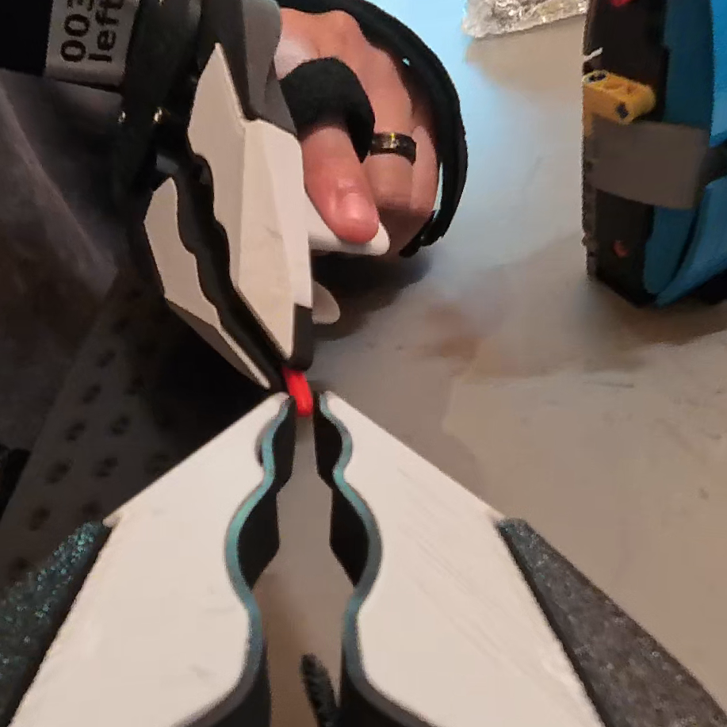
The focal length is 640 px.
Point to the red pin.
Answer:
[297,386]

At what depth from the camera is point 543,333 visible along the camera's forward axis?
255mm

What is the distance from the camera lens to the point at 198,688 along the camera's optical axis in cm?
6.4

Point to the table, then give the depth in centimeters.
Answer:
(623,485), 20.0 centimeters

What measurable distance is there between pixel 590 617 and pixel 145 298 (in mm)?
278

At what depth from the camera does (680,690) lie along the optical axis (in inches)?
2.69

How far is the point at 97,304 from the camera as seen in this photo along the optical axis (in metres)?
0.336

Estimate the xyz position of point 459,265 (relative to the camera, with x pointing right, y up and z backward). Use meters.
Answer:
(0.040, 0.039, -0.297)

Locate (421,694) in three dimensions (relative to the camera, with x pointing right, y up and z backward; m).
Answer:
(0.006, -0.037, -0.065)

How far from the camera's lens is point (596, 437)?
216 mm

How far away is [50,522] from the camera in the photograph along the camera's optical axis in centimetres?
22.4

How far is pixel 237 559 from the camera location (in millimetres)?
85

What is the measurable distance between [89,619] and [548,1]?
45.6 cm

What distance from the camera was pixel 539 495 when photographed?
0.205m

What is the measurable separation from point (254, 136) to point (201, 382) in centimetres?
11.5
